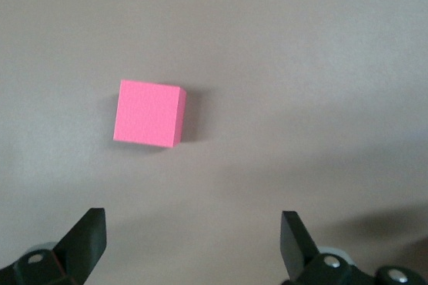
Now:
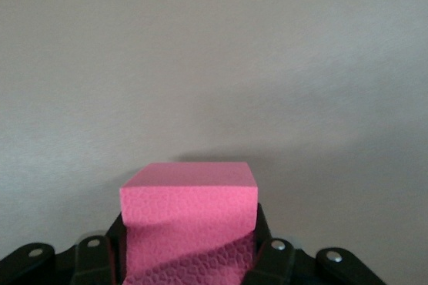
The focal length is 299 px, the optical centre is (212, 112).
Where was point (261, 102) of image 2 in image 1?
[231, 42]
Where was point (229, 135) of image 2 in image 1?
[211, 60]
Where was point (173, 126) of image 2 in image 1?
[178, 54]
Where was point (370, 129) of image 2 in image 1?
[298, 62]
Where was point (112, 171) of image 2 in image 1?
[141, 78]
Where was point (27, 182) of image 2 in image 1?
[91, 82]
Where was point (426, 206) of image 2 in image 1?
[331, 111]
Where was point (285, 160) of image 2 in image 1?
[244, 77]
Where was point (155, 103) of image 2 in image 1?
[168, 39]
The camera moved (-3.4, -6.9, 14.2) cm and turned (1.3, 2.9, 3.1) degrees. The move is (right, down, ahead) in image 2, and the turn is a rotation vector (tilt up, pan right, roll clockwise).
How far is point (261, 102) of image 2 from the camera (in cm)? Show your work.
Same point in image 1: (231, 42)
Lens distortion: small
With the camera's turn undone = (231, 42) rotated by (-1.3, -2.9, -3.1) degrees = (212, 49)
Parallax in y = 49 − 102 = -53 px
Pixels from centre = 49 − 112 = -63 px
Depth = (focal length × move down − pixels from centre × move ahead) ÷ parallax = (299 × (-6.9) − (-63) × 14.2) ÷ (-53) = (-2063.1 − (-894.6)) ÷ (-53) = -1168.5 ÷ (-53) = 22.0 cm
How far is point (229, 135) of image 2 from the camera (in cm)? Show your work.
Same point in image 1: (211, 60)
Lens distortion: small
With the camera's turn undone = (211, 60) rotated by (-1.3, -2.9, -3.1) degrees = (193, 67)
Parallax in y = 67 − 135 = -68 px
Pixels from centre = 67 − 112 = -45 px
Depth = (focal length × move down − pixels from centre × move ahead) ÷ parallax = (299 × (-6.9) − (-45) × 14.2) ÷ (-68) = (-2063.1 − (-639)) ÷ (-68) = -1424.1 ÷ (-68) = 20.9 cm
